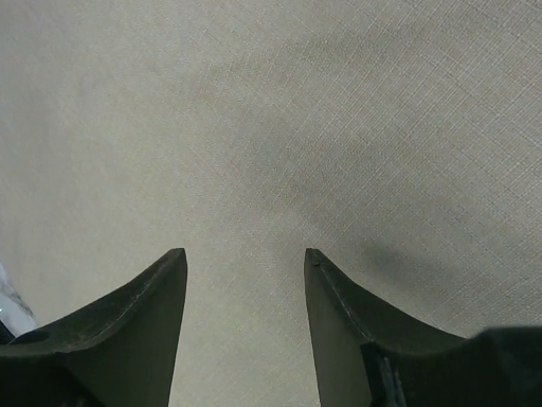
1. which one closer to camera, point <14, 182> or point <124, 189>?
point <124, 189>
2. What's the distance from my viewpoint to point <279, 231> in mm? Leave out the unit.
189
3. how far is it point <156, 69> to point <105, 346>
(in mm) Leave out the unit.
166
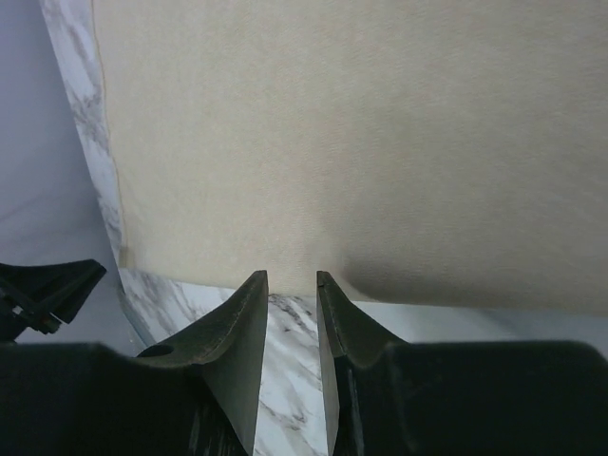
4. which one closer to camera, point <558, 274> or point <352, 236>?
point <558, 274>
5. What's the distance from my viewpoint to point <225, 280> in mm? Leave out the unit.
292
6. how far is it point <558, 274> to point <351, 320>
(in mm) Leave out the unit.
65
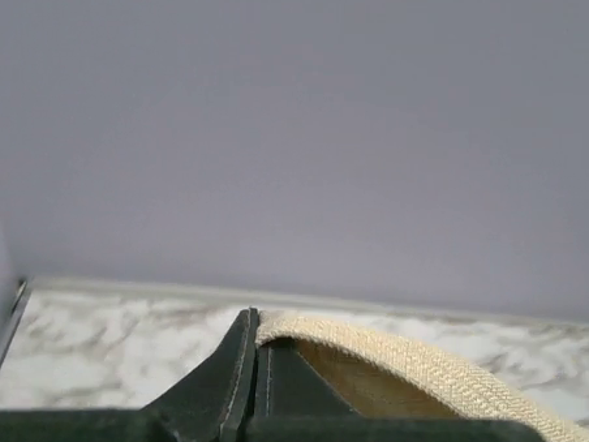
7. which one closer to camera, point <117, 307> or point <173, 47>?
point <173, 47>
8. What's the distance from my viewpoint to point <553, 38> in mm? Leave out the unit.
611
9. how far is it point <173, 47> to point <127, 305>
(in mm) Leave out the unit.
416
